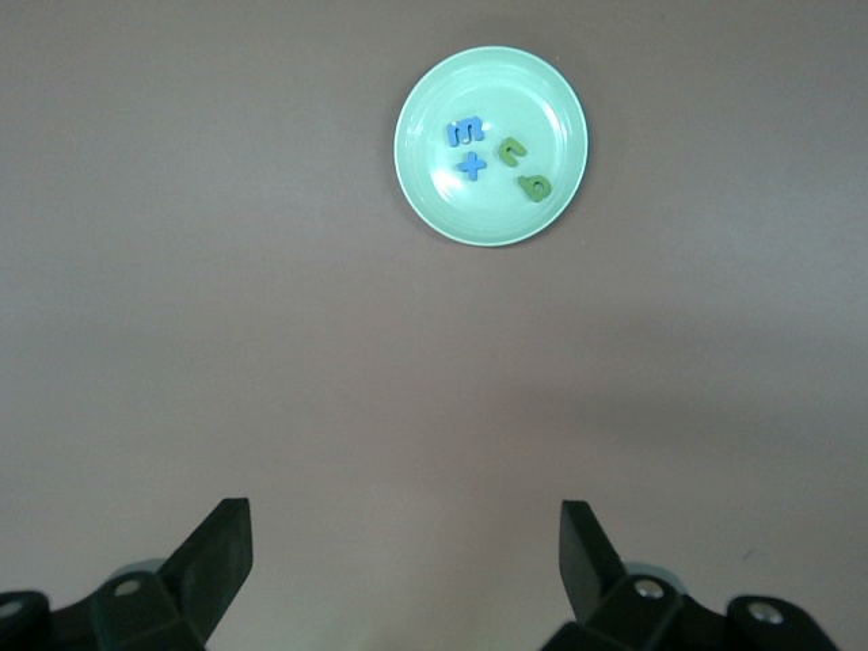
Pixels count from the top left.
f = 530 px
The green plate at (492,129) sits 0.559 metres from the camera.
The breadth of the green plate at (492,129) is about 0.199 metres.
